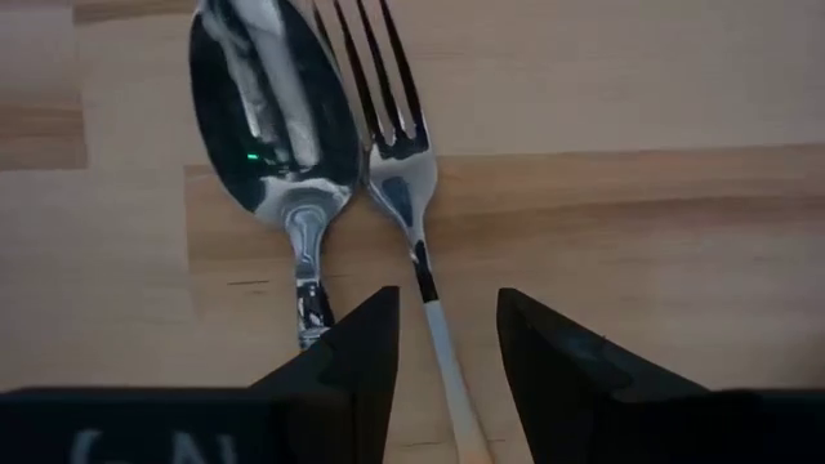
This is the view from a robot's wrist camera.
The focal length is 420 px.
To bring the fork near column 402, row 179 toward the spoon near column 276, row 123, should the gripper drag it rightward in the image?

no

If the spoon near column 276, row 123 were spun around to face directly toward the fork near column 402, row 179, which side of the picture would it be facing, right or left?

right

